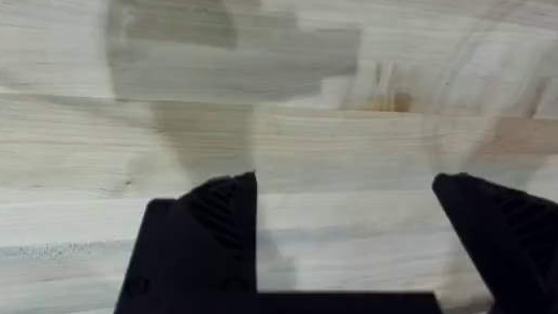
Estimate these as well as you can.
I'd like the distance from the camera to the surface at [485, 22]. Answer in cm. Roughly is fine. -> Looks like 35 centimetres.
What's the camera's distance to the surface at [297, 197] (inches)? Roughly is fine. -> Around 15 inches.
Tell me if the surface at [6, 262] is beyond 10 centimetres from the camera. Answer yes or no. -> Yes
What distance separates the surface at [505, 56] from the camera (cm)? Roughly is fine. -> That's 38 centimetres.
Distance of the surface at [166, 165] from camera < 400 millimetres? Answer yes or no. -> Yes
